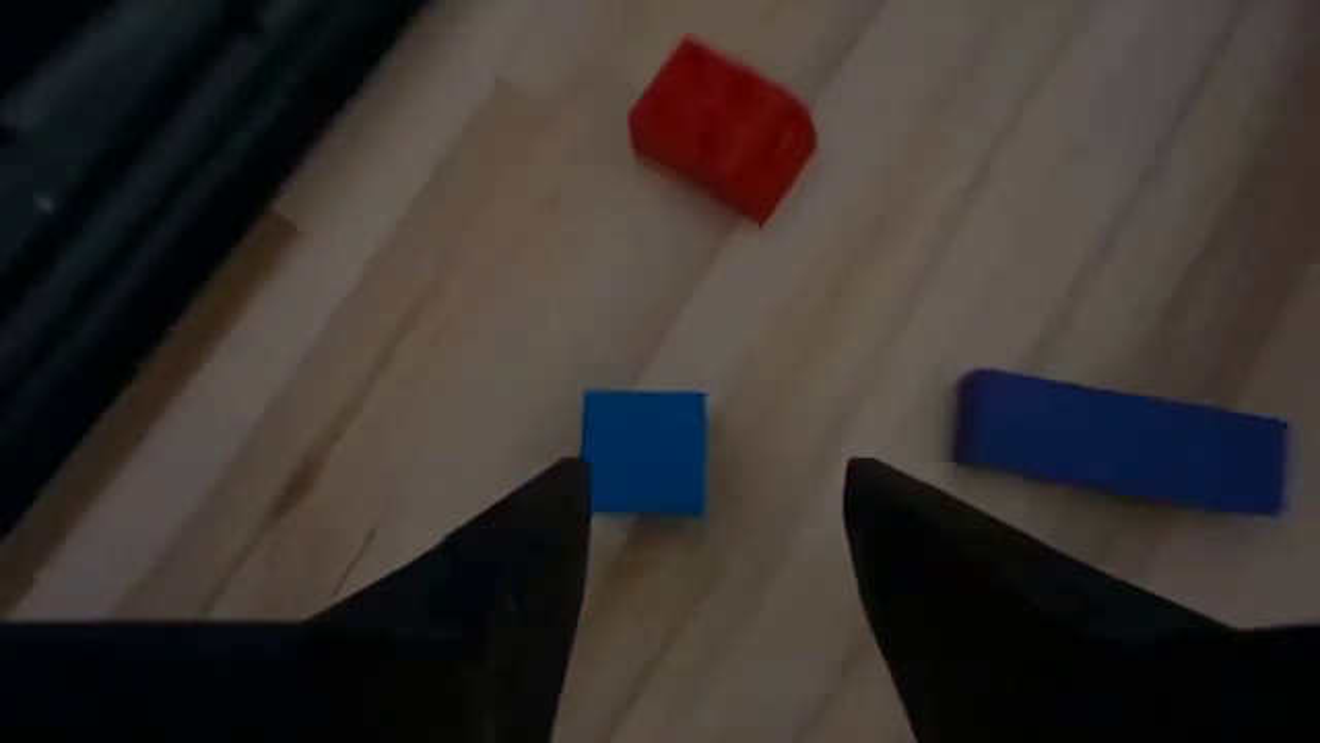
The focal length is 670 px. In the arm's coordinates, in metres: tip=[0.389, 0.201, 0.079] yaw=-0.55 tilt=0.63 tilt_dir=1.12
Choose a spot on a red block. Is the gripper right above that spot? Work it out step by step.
Red block: pixel (722, 124)
Spot straight below the gripper: (723, 521)
Gap right in the image ~ 0.003 m
Gap up in the image ~ 0.105 m
Image right, in the arm's axes = (cos(yaw), sin(yaw)) = (cos(-0.55), sin(-0.55)) = (0.853, -0.523)
Image up, in the arm's axes = (-sin(yaw), cos(yaw)) = (0.523, 0.853)
Move = gap right * image right + gap up * image up = 0.003 * (0.853, -0.523) + 0.105 * (0.523, 0.853) = (0.057, 0.088) m
New position = tip + move = (0.389, 0.201) + (0.057, 0.088) = (0.446, 0.289) m
Distance to move = sqrt(0.057**2 + 0.088**2) = 0.105 m
Lined up (within 0.02 m)? 0.105 >= 0.02, so no
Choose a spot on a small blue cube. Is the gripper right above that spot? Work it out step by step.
Small blue cube: pixel (644, 450)
Spot straight below the gripper: (723, 521)
Gap right in the image ~ -0.018 m
Gap up in the image ~ 0.015 m
Image right, in the arm's axes = (cos(yaw), sin(yaw)) = (cos(-0.55), sin(-0.55)) = (0.853, -0.523)
Image up, in the arm's axes = (-sin(yaw), cos(yaw)) = (0.523, 0.853)
Move = gap right * image right + gap up * image up = -0.018 * (0.853, -0.523) + 0.015 * (0.523, 0.853) = (-0.008, 0.022) m
New position = tip + move = (0.389, 0.201) + (-0.008, 0.022) = (0.381, 0.223) m
Distance to move = sqrt((-0.008)**2 + 0.022**2) = 0.023 m
Lined up (within 0.02 m)? 0.023 >= 0.02, so no
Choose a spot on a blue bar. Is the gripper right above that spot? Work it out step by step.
Blue bar: pixel (1120, 440)
Spot straight below the gripper: (723, 521)
Gap right in the image ~ 0.097 m
Gap up in the image ~ 0.017 m
Image right, in the arm's axes = (cos(yaw), sin(yaw)) = (cos(-0.55), sin(-0.55)) = (0.853, -0.523)
Image up, in the arm's axes = (-sin(yaw), cos(yaw)) = (0.523, 0.853)
Move = gap right * image right + gap up * image up = 0.097 * (0.853, -0.523) + 0.017 * (0.523, 0.853) = (0.092, -0.036) m
New position = tip + move = (0.389, 0.201) + (0.092, -0.036) = (0.481, 0.165) m
Distance to move = sqrt(0.092**2 + (-0.036)**2) = 0.099 m
Lined up (within 0.02 m)? 0.099 >= 0.02, so no
